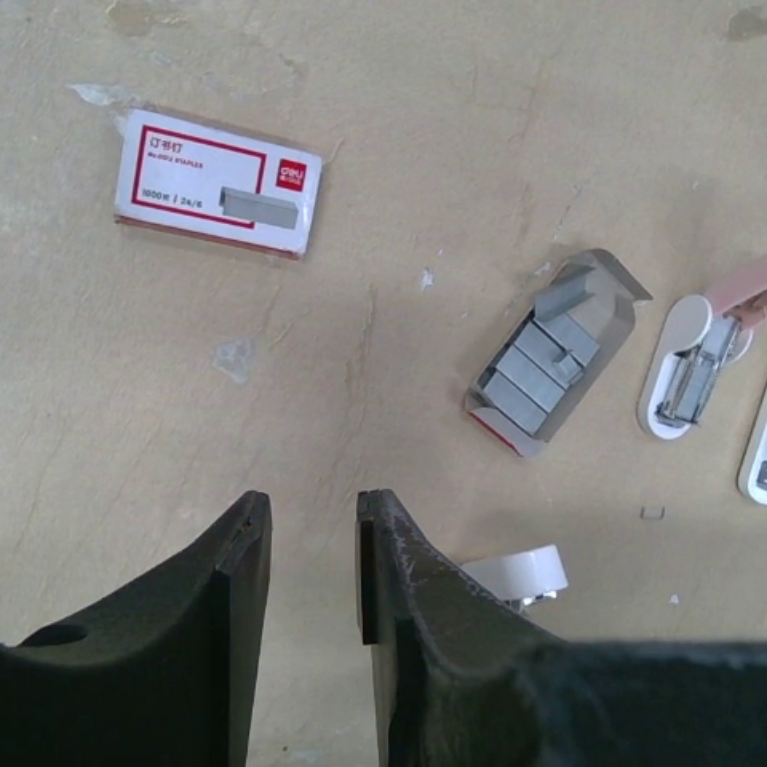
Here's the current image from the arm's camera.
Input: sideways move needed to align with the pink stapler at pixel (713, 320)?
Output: 16.2 cm right
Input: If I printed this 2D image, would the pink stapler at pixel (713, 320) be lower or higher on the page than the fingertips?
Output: higher
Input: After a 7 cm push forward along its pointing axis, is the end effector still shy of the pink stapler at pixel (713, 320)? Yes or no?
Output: yes
